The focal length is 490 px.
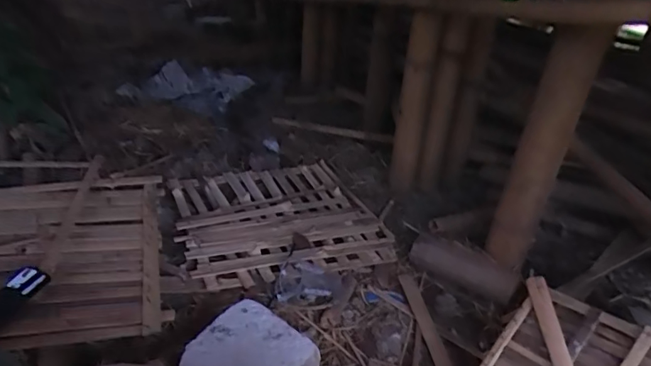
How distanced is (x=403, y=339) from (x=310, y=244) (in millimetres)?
327

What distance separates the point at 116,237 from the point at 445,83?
99.0 cm

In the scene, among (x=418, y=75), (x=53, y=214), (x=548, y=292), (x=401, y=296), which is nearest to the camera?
(x=548, y=292)

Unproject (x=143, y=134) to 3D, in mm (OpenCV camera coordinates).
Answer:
(-565, -149, 1526)

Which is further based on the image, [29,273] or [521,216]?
[521,216]

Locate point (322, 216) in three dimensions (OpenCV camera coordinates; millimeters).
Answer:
(-8, 91, 1335)

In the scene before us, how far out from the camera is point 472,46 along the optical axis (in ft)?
4.630

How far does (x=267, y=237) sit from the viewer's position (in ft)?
3.986

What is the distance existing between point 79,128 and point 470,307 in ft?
4.460

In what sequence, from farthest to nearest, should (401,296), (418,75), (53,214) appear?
(418,75), (401,296), (53,214)

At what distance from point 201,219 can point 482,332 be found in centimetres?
70.5

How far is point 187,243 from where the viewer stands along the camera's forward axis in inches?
44.70

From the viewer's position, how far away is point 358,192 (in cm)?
159.3

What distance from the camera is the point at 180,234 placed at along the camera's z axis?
117.8 centimetres

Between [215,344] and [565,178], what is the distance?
114.5cm

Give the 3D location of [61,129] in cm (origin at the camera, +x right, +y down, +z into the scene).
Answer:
(-78.3, -15.7, 145.8)

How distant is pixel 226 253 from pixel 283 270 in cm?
13.8

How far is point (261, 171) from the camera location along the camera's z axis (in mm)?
1504

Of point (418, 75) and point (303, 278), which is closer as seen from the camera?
point (303, 278)

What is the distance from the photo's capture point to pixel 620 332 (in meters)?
0.770

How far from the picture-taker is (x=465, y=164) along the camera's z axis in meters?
1.703

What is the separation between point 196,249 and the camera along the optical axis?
112.7 centimetres

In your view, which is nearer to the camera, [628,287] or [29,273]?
[29,273]
